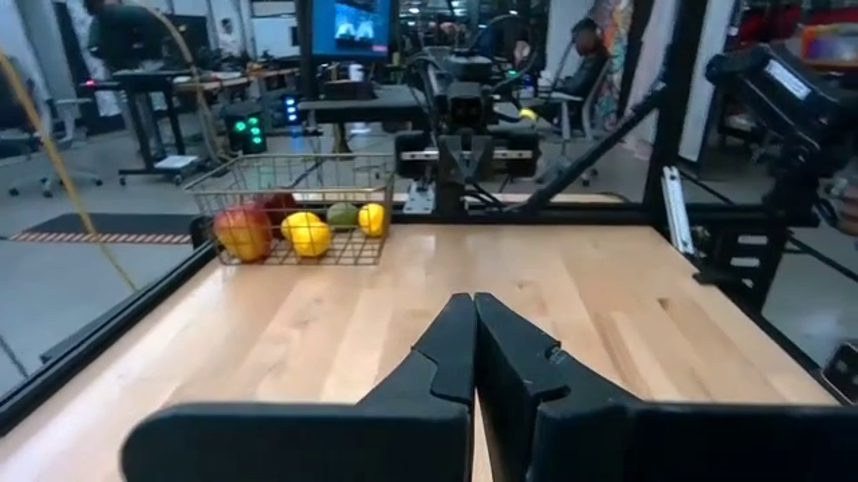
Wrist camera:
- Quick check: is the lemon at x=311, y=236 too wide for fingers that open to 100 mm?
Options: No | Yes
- No
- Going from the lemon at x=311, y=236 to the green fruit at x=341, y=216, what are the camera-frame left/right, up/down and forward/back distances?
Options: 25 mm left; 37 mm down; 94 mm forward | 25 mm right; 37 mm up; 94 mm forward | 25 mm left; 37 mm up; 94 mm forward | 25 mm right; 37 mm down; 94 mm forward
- 25 mm right; 37 mm up; 94 mm forward
